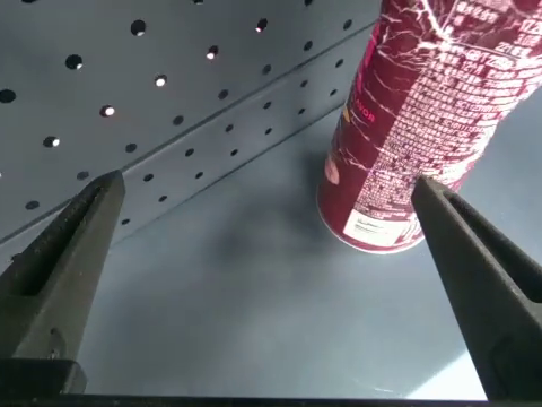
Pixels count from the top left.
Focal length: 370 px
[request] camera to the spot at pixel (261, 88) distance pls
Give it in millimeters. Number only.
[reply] 191
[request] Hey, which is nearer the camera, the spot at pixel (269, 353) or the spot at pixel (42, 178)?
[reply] spot at pixel (42, 178)
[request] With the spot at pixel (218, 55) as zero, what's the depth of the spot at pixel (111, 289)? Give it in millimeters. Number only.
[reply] 35
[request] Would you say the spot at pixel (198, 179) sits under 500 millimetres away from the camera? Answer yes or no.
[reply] yes
